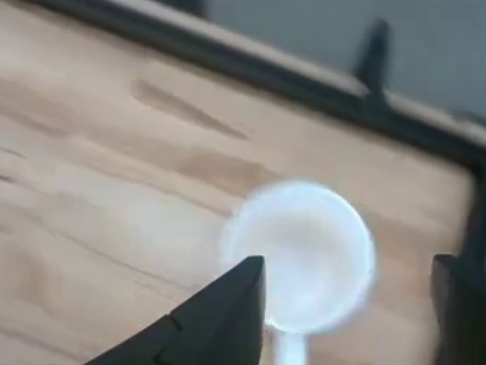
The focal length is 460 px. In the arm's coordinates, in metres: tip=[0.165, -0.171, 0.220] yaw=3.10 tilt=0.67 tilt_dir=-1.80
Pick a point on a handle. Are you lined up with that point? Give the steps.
Handle: pixel (290, 344)
Spot straight below the gripper: (272, 312)
Gap right in the image ≈ 0.014 m
Gap up in the image ≈ -0.022 m
Image right, in the arm's axes = (cos(yaw), sin(yaw)) = (cos(3.10), sin(3.10)) = (-0.999, 0.042)
Image up, in the arm's axes = (-sin(yaw), cos(yaw)) = (-0.042, -0.999)
Move = gap right × image right + gap up × image up = 0.014 × (-0.999, 0.042) + (-0.022) × (-0.042, -0.999) = (-0.013, 0.023) m
New position = tip + move = (0.165, -0.171) + (-0.013, 0.023) = (0.152, -0.148) m
Length of the move = √((-0.013)² + 0.023²) = 0.026 m
Lined up (within 0.02 m)? 0.026 ≥ 0.02, so no
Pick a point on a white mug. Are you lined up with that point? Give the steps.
White mug: pixel (296, 226)
Spot straight below the gripper: (272, 312)
Gap right in the image ≈ 0.009 m
Gap up in the image ≈ 0.051 m
Image right, in the arm's axes = (cos(yaw), sin(yaw)) = (cos(3.10), sin(3.10)) = (-0.999, 0.042)
Image up, in the arm's axes = (-sin(yaw), cos(yaw)) = (-0.042, -0.999)
Move = gap right × image right + gap up × image up = 0.009 × (-0.999, 0.042) + 0.051 × (-0.042, -0.999) = (-0.011, -0.051) m
New position = tip + move = (0.165, -0.171) + (-0.011, -0.051) = (0.154, -0.222) m
Length of the move = √((-0.011)² + (-0.051)²) = 0.052 m
Lined up (within 0.02 m)? 0.052 ≥ 0.02, so no
